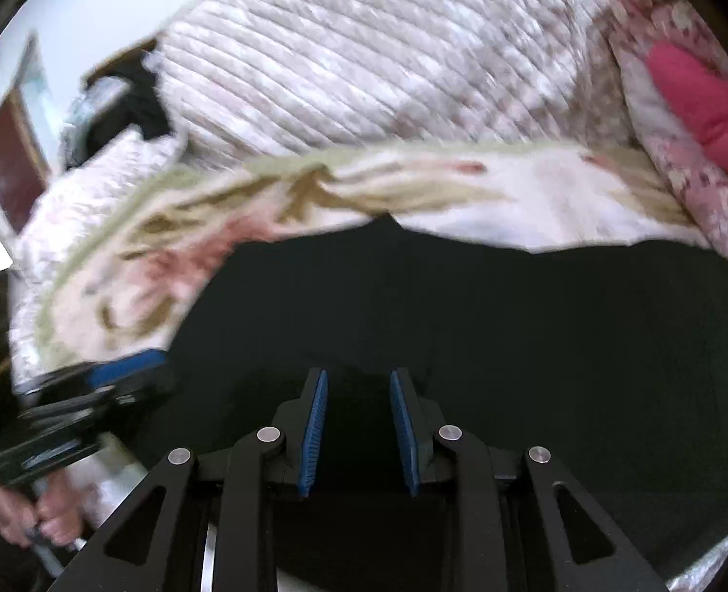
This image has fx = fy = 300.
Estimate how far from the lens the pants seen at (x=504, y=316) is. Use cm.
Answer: about 13.9 centimetres
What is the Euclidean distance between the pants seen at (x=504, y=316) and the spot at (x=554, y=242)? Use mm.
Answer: about 103 millimetres
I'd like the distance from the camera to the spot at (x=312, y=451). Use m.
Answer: about 0.072 metres
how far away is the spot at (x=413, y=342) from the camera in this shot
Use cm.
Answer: about 14.4 centimetres
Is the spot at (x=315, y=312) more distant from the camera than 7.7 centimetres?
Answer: yes
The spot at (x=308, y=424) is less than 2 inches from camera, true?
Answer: no
